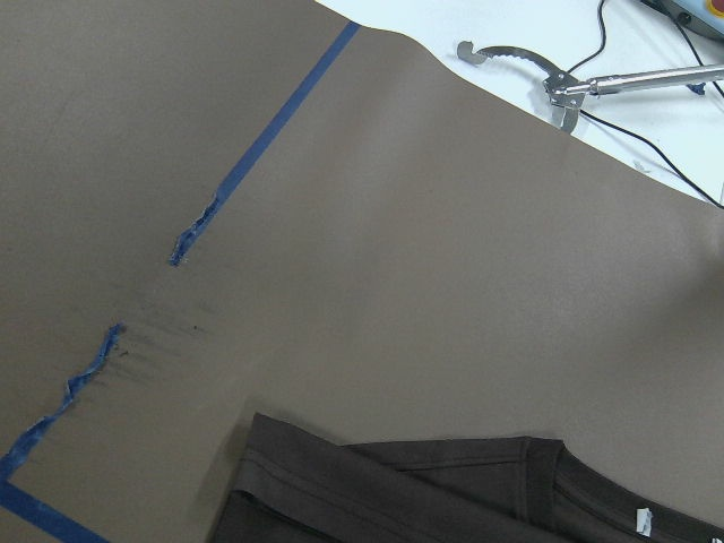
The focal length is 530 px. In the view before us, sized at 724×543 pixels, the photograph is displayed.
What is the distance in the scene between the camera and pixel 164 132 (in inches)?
14.18

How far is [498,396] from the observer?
32.6 cm

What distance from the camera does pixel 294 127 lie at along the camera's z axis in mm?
382

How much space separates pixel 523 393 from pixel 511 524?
7.6 centimetres

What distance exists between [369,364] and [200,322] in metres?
0.104

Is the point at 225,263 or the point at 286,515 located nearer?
the point at 286,515

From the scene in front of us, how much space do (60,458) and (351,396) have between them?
0.156 meters

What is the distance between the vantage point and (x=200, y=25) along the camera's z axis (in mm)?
405

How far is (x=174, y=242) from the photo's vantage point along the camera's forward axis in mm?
329

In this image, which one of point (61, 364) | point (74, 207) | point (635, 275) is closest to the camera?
point (61, 364)

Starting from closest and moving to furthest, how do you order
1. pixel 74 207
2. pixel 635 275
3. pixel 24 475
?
pixel 24 475, pixel 74 207, pixel 635 275

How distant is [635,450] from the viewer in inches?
12.91

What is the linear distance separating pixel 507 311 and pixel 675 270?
5.71 inches

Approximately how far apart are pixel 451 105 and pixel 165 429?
12.25 inches

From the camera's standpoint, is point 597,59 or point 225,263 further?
point 597,59

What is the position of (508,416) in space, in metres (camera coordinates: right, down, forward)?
(0.089, 0.087, 0.322)

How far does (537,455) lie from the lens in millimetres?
314

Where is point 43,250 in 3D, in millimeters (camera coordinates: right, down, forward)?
(-190, -14, 312)

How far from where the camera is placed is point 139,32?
0.392 metres

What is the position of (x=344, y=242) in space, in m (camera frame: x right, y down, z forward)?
(-0.012, -0.021, 0.351)

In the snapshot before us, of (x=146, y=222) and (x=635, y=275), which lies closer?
(x=146, y=222)

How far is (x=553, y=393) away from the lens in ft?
1.095

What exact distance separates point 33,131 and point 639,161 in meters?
0.574
